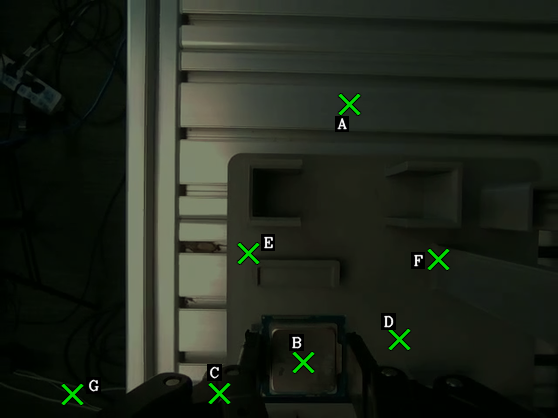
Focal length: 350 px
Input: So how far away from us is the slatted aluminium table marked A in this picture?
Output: approximately 24.1 centimetres
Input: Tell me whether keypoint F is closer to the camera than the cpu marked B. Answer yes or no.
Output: no
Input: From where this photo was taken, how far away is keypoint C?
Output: approximately 9.8 centimetres
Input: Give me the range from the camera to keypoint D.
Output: approximately 24.0 centimetres
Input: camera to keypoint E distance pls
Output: approximately 23.5 centimetres
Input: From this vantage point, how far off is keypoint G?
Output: approximately 109.7 centimetres
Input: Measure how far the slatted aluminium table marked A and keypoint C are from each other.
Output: approximately 20.3 centimetres
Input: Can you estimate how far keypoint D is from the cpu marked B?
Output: approximately 11.9 centimetres
